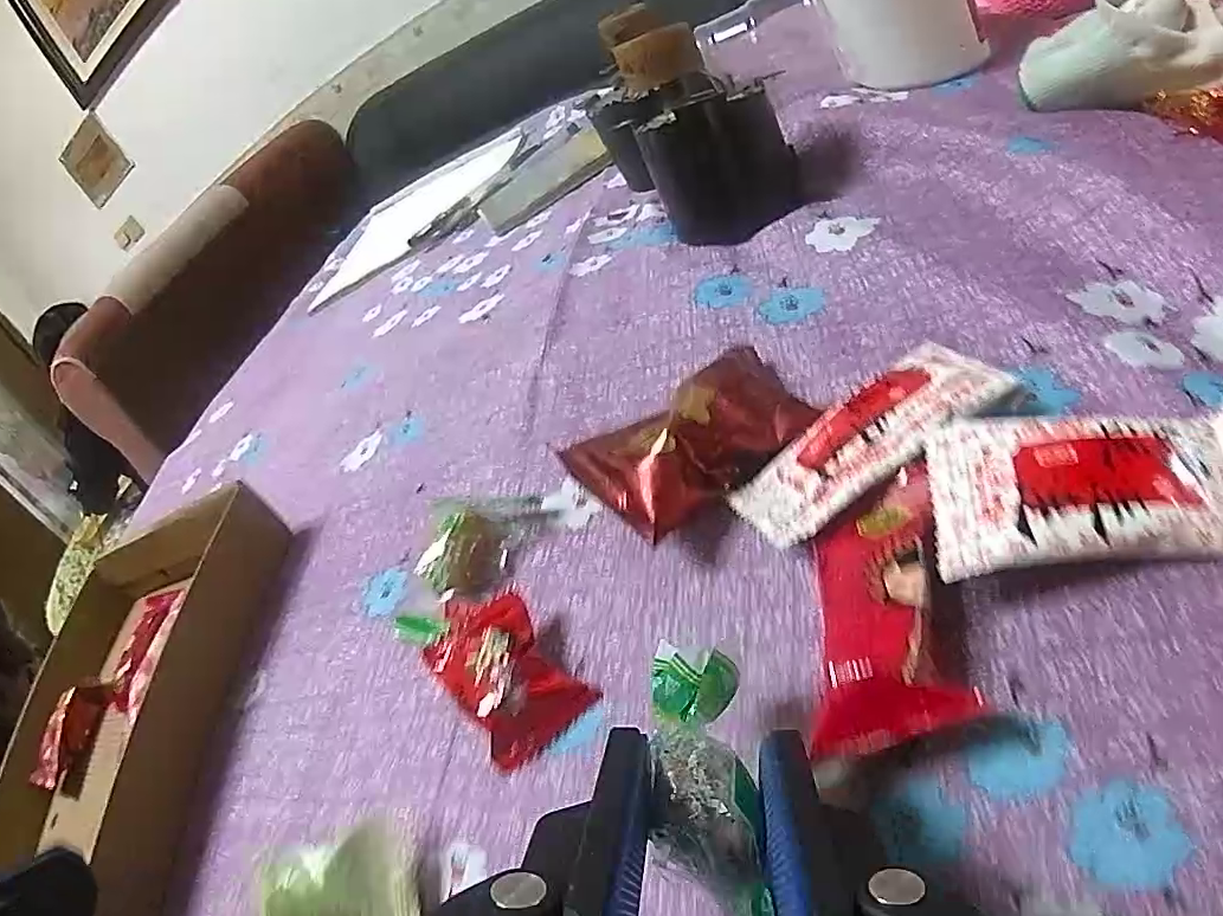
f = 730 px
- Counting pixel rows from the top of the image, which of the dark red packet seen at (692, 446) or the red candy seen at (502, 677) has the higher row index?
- the red candy
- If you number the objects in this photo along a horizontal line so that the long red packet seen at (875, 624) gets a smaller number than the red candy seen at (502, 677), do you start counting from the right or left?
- right
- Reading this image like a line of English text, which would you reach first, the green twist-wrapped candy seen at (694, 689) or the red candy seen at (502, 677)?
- the red candy
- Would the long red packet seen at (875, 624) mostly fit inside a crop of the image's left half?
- no
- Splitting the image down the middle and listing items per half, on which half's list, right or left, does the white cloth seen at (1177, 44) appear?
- right
